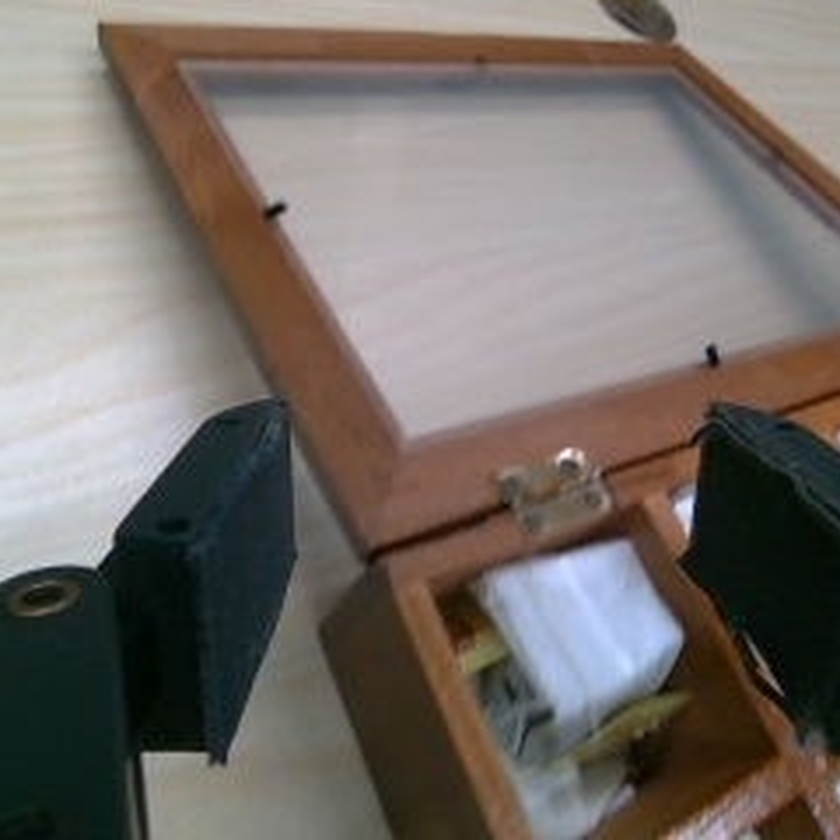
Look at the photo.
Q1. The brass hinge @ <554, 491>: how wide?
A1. Close to 1.4cm.

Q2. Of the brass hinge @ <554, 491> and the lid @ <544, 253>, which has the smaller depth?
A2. The brass hinge is nearer the lens.

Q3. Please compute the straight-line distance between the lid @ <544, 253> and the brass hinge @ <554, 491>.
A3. Just about 13.6cm.

